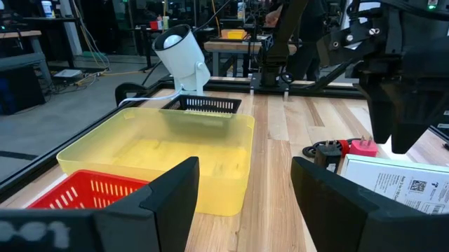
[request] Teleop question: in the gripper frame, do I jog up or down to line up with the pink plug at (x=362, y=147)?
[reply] down
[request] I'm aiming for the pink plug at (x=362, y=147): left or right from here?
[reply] right
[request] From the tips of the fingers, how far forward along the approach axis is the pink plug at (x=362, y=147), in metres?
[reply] 0.247
